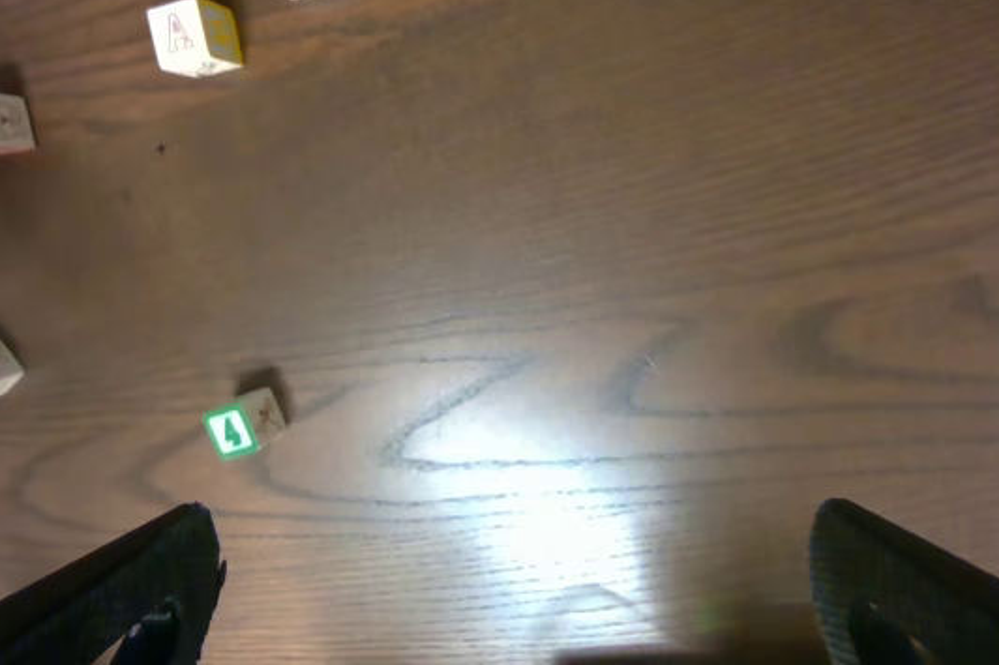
- how far to strafe and how far to raise or lower to aim at the pale cube at <195, 36>
Roughly is fine.
- left by 16 cm, then up by 8 cm
- From the tips of the fingers, how far forward along the approach axis is the pale cube at <195, 36>? Roughly is fine.
- 26 cm
